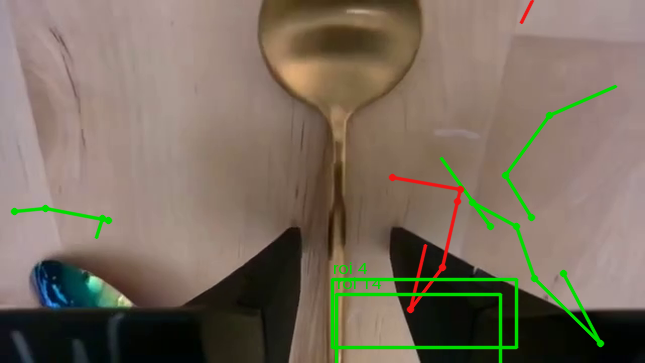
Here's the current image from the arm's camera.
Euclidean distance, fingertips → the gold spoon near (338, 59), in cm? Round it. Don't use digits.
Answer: six centimetres
